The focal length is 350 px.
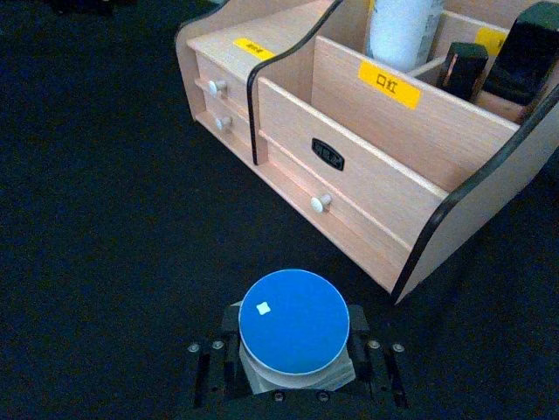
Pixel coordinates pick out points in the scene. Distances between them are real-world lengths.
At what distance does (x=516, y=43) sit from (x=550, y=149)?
0.119m

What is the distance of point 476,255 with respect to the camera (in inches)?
9.87

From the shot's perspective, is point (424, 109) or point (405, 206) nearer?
point (405, 206)

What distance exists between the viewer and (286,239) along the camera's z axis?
0.269 meters

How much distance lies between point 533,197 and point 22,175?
455mm

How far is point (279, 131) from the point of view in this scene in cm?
26.4

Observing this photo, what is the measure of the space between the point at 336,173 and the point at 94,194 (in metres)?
0.215

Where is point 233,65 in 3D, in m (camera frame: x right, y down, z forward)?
(-0.036, -0.119, 0.281)

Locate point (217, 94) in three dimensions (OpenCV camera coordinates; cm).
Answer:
(-5.5, -10.5, 31.3)

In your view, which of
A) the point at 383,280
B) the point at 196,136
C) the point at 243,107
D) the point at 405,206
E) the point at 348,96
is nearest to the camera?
the point at 405,206

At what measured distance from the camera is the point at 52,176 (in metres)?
0.319

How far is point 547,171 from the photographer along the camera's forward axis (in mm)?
302

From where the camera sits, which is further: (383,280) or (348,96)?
(348,96)

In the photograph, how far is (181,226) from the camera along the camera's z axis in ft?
0.917

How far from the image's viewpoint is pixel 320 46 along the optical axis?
0.265 metres

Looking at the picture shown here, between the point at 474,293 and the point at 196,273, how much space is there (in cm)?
19.4

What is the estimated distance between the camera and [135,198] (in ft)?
0.984
